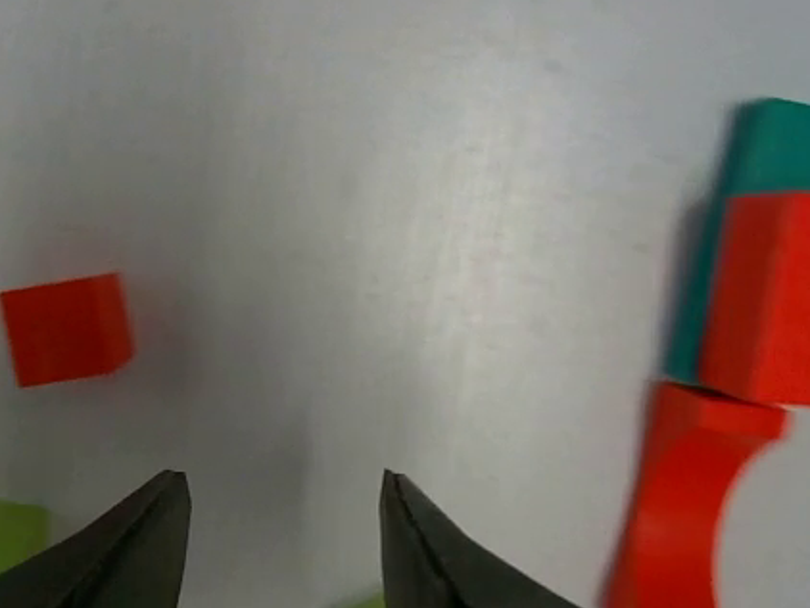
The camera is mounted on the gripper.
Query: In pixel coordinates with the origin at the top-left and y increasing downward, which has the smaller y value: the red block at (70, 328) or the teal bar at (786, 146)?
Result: the teal bar
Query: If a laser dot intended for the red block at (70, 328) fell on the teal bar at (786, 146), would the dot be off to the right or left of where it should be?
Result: right
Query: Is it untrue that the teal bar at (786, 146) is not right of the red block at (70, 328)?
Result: yes
